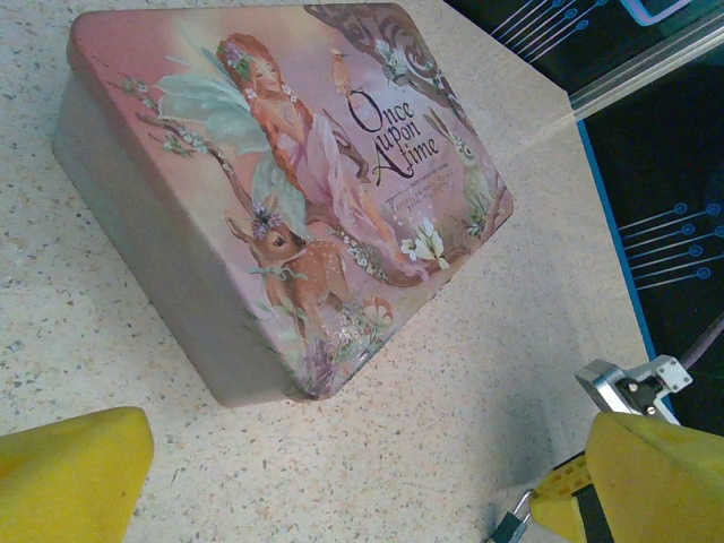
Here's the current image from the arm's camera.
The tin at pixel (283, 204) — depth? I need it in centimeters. About 19.6 centimeters
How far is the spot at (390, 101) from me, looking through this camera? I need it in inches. About 10.9 inches
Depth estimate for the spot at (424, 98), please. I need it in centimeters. About 30.3 centimeters
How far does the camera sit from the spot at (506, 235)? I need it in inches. About 19.4 inches
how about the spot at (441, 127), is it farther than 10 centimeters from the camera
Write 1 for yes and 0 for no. 1
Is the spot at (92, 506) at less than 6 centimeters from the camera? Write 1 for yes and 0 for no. 0
